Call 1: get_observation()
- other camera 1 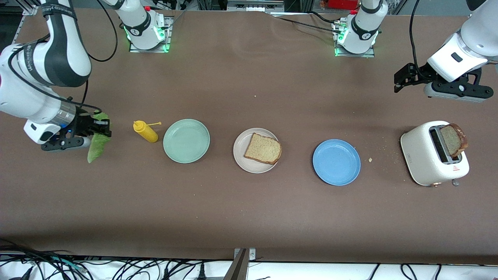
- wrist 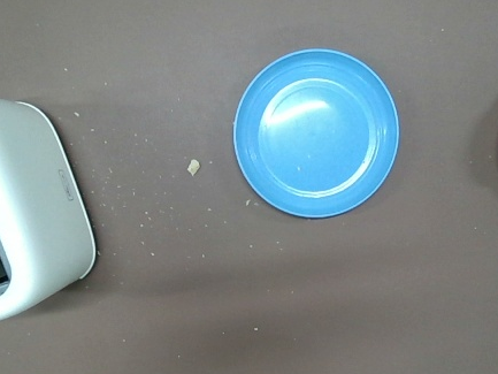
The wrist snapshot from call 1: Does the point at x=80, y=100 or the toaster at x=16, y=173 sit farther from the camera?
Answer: The point at x=80, y=100.
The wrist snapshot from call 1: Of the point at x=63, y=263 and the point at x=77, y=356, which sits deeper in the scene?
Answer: The point at x=77, y=356.
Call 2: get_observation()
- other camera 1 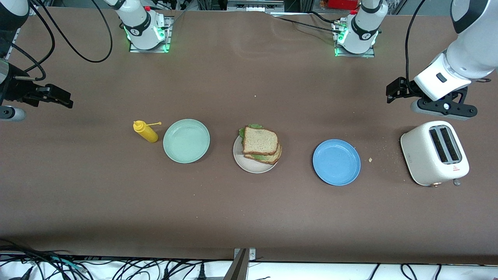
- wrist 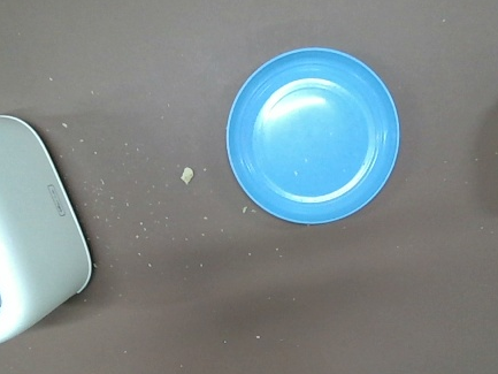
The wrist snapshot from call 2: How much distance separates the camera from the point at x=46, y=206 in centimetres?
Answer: 48.7 centimeters.
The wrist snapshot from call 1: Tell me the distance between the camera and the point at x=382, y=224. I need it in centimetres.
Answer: 56.4 centimeters.
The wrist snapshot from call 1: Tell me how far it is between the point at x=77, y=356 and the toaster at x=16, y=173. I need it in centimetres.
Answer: 28.1 centimeters.
